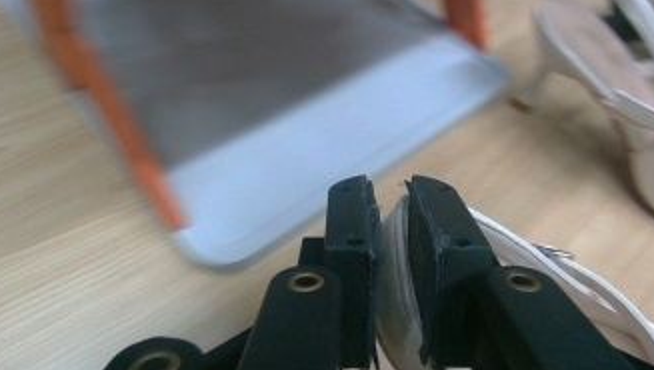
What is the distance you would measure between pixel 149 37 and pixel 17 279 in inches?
6.34

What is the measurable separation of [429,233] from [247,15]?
26.2 cm

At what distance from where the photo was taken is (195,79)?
26.4 cm

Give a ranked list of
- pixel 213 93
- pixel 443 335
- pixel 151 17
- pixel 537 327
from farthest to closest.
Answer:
1. pixel 151 17
2. pixel 213 93
3. pixel 443 335
4. pixel 537 327

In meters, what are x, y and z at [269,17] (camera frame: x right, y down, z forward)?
(-0.039, -0.115, 0.303)

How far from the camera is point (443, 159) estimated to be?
0.855 ft

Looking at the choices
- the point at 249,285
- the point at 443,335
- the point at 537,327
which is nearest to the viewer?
the point at 537,327

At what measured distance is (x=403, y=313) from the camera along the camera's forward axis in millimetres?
92

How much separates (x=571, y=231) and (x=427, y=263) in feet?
0.653

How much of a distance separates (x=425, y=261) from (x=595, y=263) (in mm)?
196

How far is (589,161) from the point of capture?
10.80 inches

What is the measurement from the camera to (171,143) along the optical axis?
0.773ft

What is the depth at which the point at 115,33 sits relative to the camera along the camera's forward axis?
27.8 centimetres

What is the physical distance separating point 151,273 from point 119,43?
0.505ft

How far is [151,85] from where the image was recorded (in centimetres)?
25.7

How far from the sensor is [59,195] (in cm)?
21.9

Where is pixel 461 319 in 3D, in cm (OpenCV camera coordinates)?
(2.6, 2.6, 8.1)

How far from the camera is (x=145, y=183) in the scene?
0.624 ft

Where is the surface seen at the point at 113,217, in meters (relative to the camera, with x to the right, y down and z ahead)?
(-0.105, 0.016, 0.216)

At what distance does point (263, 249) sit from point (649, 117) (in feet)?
0.696

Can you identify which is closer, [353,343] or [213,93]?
[353,343]

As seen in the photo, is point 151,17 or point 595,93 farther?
point 151,17

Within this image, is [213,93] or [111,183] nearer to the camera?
[111,183]
